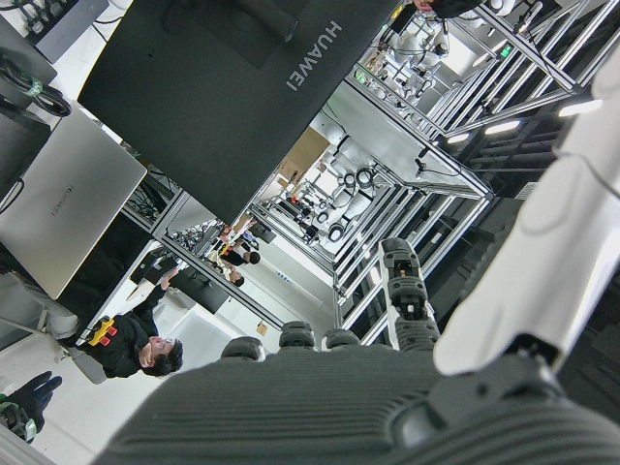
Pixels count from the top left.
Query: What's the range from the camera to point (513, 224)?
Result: Approximately 9.1 cm
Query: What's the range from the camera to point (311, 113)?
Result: Approximately 63.6 cm
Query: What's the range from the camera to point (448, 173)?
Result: Approximately 220.5 cm
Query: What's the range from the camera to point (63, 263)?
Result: Approximately 86.0 cm
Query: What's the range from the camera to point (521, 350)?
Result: Approximately 8.4 cm
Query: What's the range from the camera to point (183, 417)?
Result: Approximately 9.5 cm
